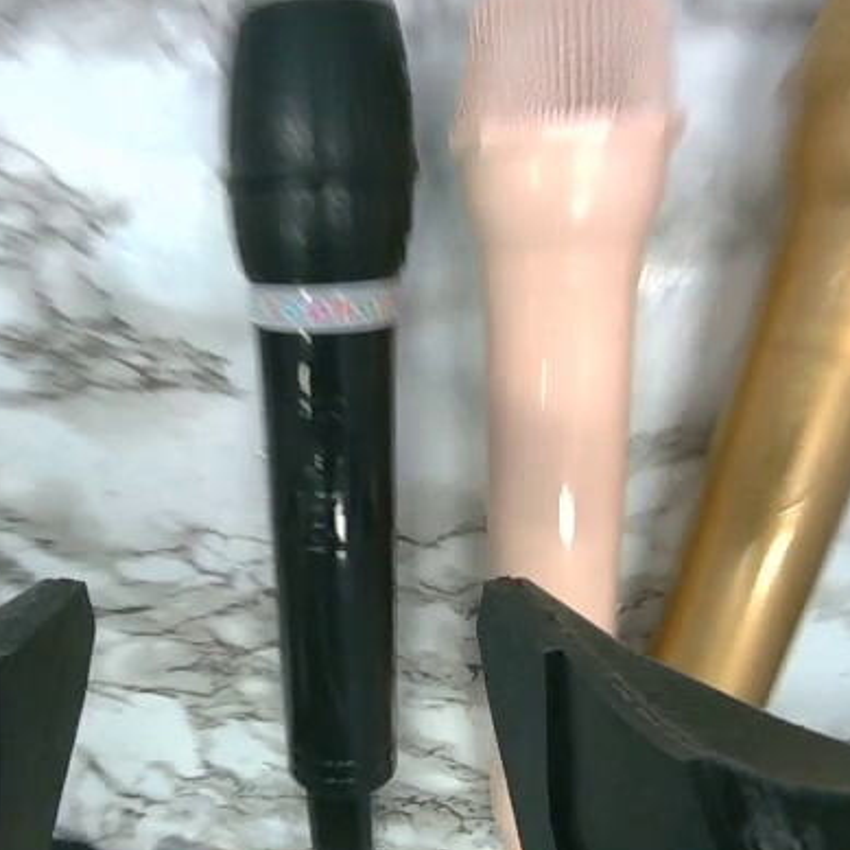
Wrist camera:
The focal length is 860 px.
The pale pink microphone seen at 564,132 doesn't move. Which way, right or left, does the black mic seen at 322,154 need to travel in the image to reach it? right
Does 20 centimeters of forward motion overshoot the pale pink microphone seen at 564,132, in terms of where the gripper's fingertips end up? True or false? true
